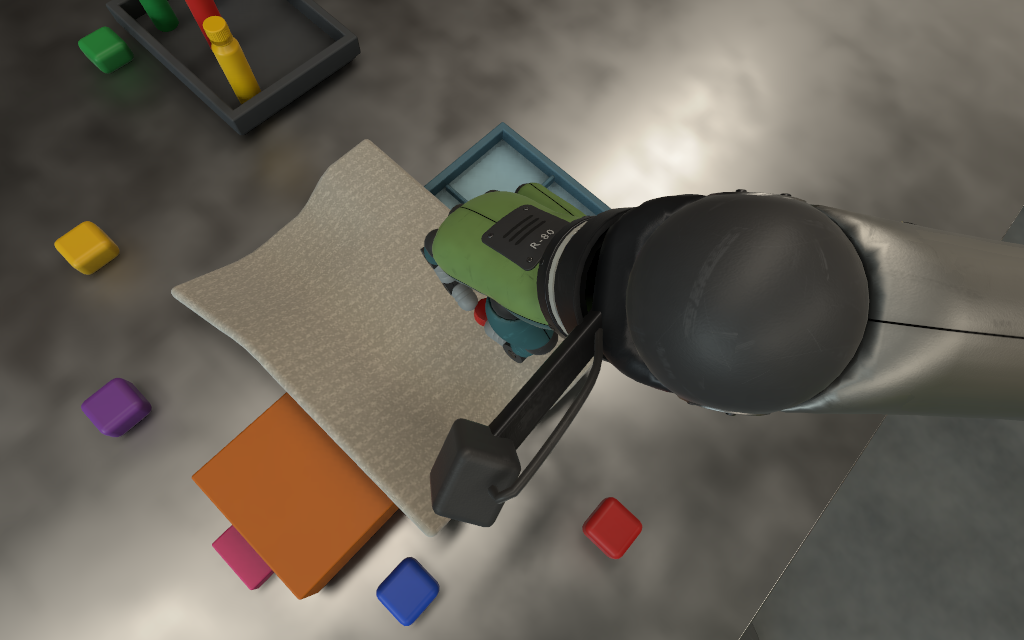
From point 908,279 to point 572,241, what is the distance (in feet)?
0.366

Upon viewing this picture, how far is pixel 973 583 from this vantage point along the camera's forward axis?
148.5 cm

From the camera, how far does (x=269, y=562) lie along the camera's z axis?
0.356 m

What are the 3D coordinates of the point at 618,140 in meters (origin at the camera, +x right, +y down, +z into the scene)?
(0.106, -0.178, 0.555)

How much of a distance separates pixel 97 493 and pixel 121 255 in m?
0.195

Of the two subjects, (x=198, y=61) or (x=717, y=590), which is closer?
(x=717, y=590)

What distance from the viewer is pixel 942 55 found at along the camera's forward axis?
0.630 meters

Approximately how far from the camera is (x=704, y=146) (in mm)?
560

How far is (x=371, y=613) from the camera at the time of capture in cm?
39.4

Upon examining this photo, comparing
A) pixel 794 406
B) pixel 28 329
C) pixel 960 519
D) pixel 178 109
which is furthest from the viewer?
pixel 960 519

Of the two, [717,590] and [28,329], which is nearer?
[717,590]

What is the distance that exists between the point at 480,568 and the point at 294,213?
1.109 ft

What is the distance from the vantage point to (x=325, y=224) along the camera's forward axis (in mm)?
475

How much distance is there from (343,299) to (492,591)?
245mm

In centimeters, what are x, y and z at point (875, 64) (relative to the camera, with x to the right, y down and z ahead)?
(40.1, -28.2, 61.7)

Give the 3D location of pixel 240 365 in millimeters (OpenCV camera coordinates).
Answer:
(-218, 36, 449)

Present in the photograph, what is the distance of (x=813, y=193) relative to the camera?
1.804 ft

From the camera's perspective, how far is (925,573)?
1485 mm

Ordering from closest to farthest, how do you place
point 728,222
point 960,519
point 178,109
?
1. point 728,222
2. point 178,109
3. point 960,519

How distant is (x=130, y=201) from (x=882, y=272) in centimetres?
56.0

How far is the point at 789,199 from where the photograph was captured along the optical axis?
0.167 m

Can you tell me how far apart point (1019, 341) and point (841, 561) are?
5.319ft

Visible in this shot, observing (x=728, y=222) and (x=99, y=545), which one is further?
(x=99, y=545)
